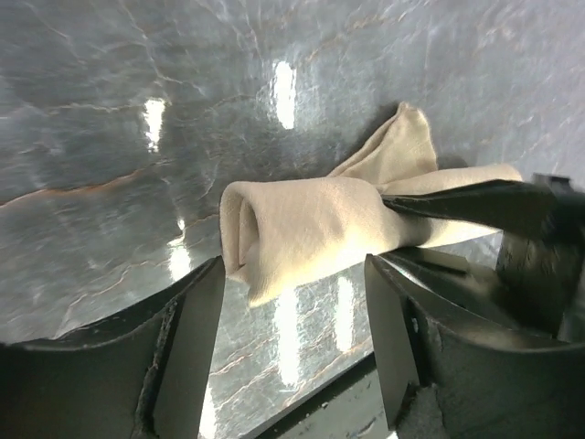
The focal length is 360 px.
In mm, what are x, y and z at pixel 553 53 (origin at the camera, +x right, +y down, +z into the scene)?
(250, -164, 347)

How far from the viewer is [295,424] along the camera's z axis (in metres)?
0.269

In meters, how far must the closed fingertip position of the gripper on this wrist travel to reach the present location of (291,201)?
0.029

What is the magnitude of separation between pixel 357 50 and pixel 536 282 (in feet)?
0.474

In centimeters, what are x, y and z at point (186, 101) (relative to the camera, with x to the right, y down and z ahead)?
(-4.5, -4.9, 14.5)

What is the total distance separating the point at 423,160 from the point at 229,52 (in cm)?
15.8

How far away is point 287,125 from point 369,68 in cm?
6.4

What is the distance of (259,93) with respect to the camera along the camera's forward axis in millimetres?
164

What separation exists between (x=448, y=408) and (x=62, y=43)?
14.9 cm

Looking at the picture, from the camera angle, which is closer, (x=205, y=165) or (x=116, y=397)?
(x=116, y=397)

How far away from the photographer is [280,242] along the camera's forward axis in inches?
5.90

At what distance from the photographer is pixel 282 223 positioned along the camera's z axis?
6.02 inches

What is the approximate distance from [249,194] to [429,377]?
3.88 inches

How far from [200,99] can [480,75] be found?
23.2 centimetres

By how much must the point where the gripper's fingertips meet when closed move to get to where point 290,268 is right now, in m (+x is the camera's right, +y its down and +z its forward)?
(-0.002, 0.002, 0.004)

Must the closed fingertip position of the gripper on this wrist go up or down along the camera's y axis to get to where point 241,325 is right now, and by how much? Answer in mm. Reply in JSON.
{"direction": "down", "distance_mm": 40}

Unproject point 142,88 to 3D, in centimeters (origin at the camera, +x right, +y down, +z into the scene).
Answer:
(-5.8, -5.0, 13.3)

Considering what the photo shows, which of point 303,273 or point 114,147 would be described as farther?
point 303,273

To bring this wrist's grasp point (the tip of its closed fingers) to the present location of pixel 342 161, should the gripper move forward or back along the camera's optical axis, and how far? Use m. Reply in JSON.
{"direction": "forward", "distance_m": 0.062}

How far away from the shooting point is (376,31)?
0.196m

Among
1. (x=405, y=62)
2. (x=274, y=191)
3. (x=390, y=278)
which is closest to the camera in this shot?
(x=390, y=278)

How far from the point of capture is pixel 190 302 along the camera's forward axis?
10.4cm

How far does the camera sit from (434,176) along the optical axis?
0.232 m

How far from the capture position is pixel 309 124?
0.188 meters

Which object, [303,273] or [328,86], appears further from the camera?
[328,86]

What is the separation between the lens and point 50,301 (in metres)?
0.137

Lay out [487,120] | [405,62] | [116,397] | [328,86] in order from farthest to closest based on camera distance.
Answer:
1. [487,120]
2. [405,62]
3. [328,86]
4. [116,397]
